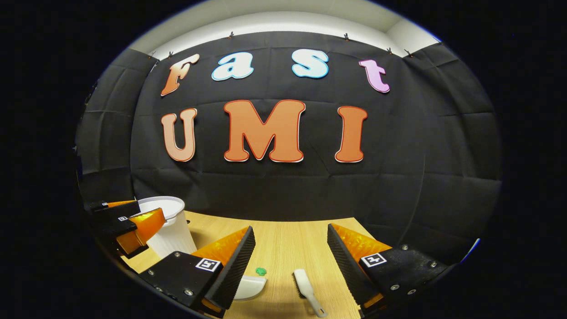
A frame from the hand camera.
From the camera's point of view, which is nearer: the green scrap at 261,271 or the bin at 168,226?
A: the bin
B: the green scrap
A
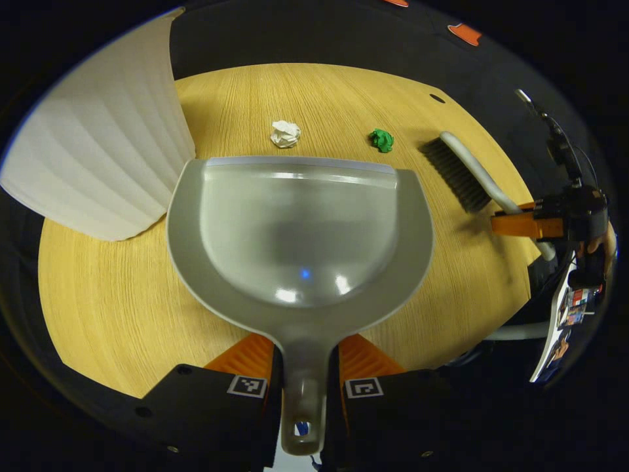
From the camera's point of view, which is nearer: the green paper ball at 382,139 or the grey dustpan at 300,227?
A: the green paper ball
B: the grey dustpan
B
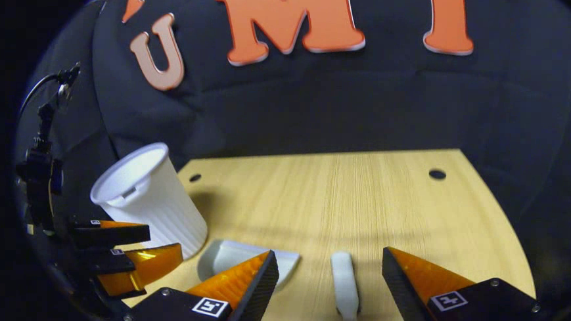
From the camera's point of view, which is nearer: the counter at 327,199 or the surface at 310,142?
A: the counter at 327,199
B: the surface at 310,142
A
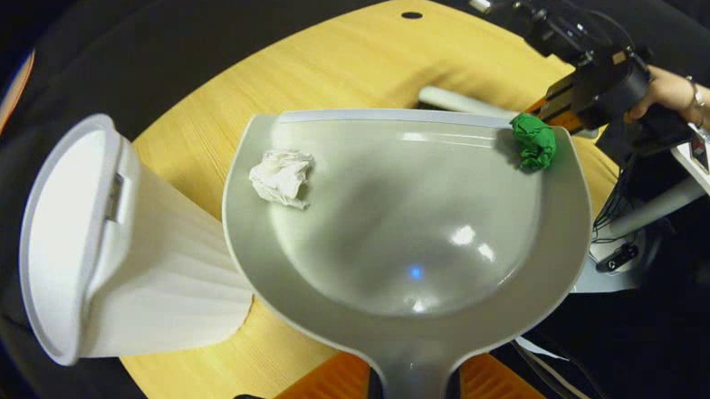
From the camera's point of view, which is nearer: the surface at 454,394 or the surface at 267,147?
A: the surface at 454,394
B: the surface at 267,147
A
